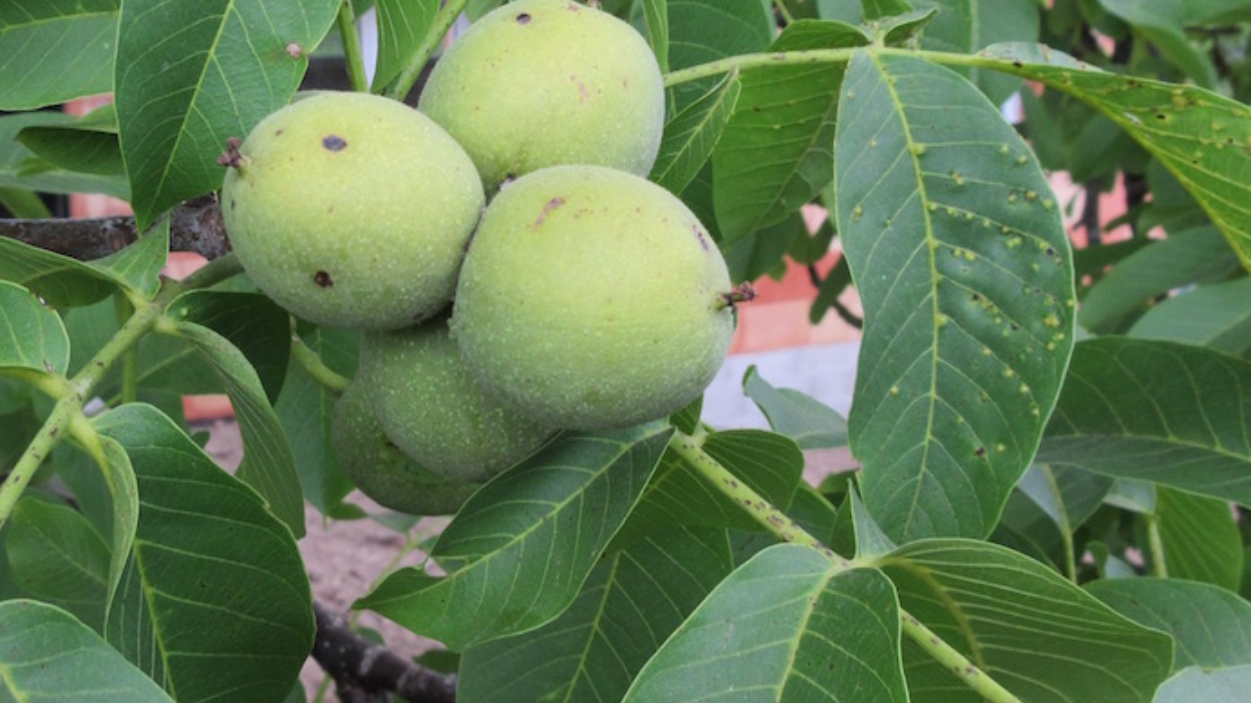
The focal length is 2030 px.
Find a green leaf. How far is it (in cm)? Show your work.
Position in the image: (948, 295)
Endpoints: (930, 62), (966, 535)
Apparent span = sqrt((966 - 930)^2 + (535 - 62)^2) = 474 px
True span: about 8.7 cm
Distance from the camera = focal length * true span / apparent span = 2030 * 8.7 / 474 = 37.3 cm
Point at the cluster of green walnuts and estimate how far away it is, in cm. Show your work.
Position in the image: (489, 252)
Endpoints: (333, 418), (662, 132)
Apparent span = sqrt((662 - 333)^2 + (418 - 132)^2) = 436 px
True span: about 7.7 cm
Distance from the camera = focal length * true span / apparent span = 2030 * 7.7 / 436 = 35.9 cm
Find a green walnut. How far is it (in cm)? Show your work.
Position in the image: (592, 299)
Endpoints: (467, 266), (729, 337)
Apparent span = sqrt((729 - 467)^2 + (337 - 266)^2) = 271 px
True span: about 4.6 cm
Distance from the camera = focal length * true span / apparent span = 2030 * 4.6 / 271 = 34.5 cm
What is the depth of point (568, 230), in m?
0.346
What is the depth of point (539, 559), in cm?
37.2
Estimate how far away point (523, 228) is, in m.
0.349
